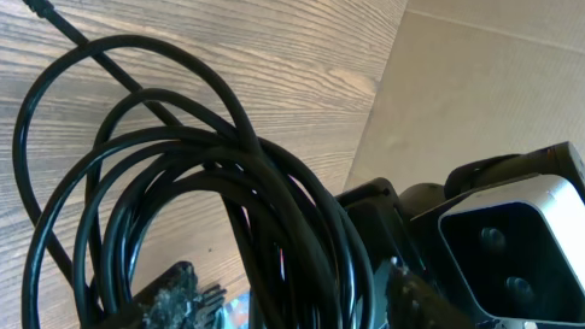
**Question:** What distance separates pixel (475, 78) from the camera? (Unit: cm) Tell me briefly.
**Answer:** Measured from the camera, pixel (475, 78) is 77.2cm away.

**Question:** I need to know: is pixel (432, 321) nearer the camera than pixel (310, 34) is? True or false?
**Answer:** True

**Question:** how far away is pixel (382, 21) from the camera in this shot
(Unit: cm) Tell me briefly.
**Answer:** From where the picture was taken, pixel (382, 21) is about 75.2cm away.

**Question:** Estimate the true distance between pixel (327, 171) and pixel (583, 154). (Unit: cm) Tell me briefly.
**Answer:** The distance separating pixel (327, 171) and pixel (583, 154) is roughly 47.2cm.

**Question:** Pixel (327, 171) — depth? (Unit: cm) Tell me briefly.
**Answer:** Pixel (327, 171) lies at roughly 82.6cm from the camera.

**Question:** Tell me the distance from the viewpoint to pixel (583, 154). (Unit: cm) Tell me briefly.
**Answer:** From where the picture was taken, pixel (583, 154) is about 69.5cm away.

